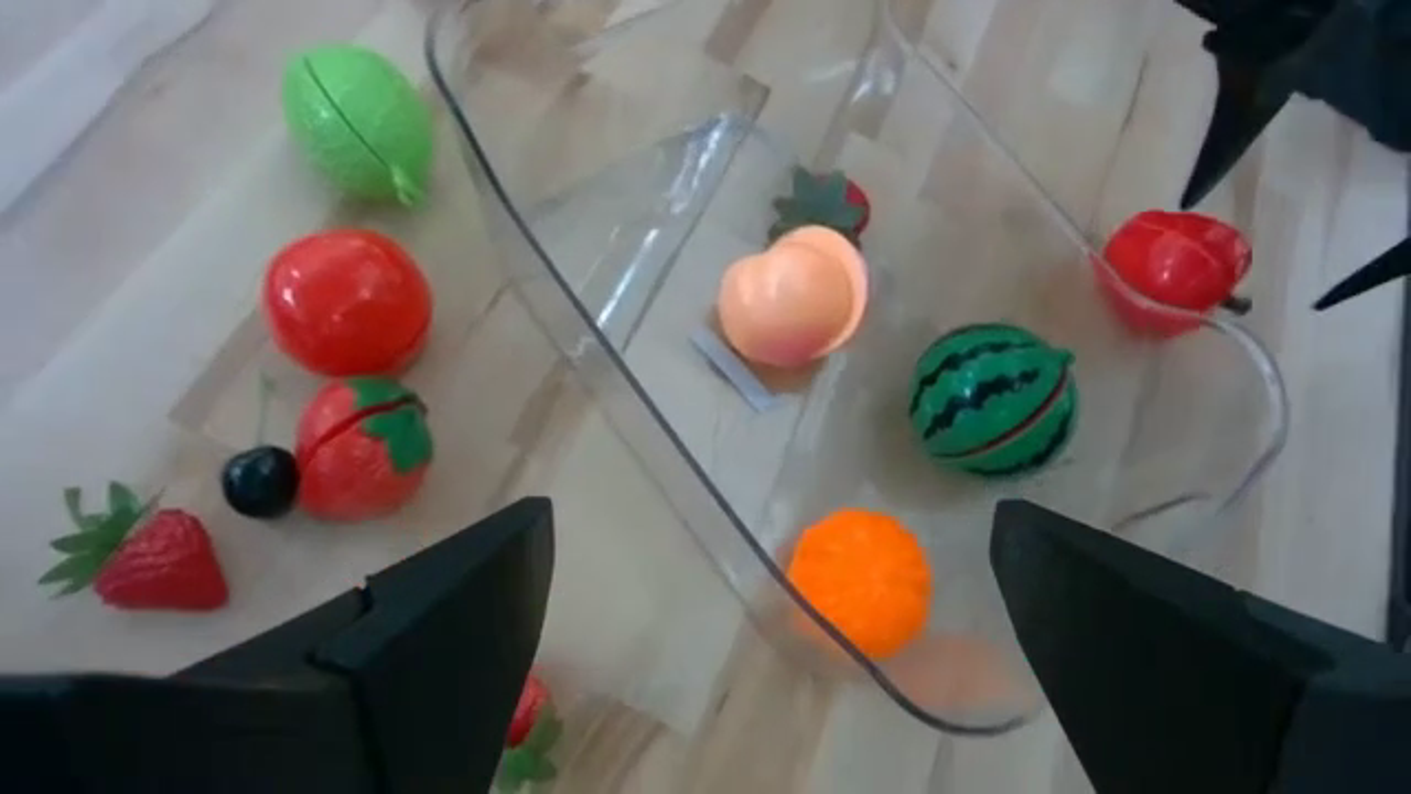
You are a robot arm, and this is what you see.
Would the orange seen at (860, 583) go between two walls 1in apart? no
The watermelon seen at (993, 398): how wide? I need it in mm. Approximately 58mm.
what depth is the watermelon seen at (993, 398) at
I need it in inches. Maybe 10.0in.
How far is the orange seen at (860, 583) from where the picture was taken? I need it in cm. Looks like 24.1cm.
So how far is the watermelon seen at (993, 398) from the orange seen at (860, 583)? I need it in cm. Estimated: 8.2cm.
